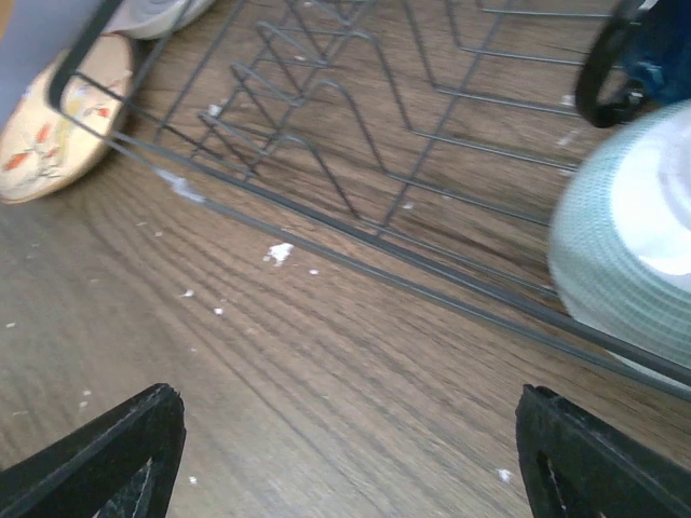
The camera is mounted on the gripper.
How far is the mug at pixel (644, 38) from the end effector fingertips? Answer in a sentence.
From the end effector fingertips to the mug at pixel (644, 38) it is 18.9cm.
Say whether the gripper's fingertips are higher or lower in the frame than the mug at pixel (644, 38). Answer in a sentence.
The gripper's fingertips are lower in the frame.
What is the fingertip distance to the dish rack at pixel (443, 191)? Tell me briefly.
Measured from the fingertips, the dish rack is 16.9cm away.
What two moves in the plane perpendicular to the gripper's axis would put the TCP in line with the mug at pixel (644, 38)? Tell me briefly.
It's 11.9cm to the right and 8.1cm up.
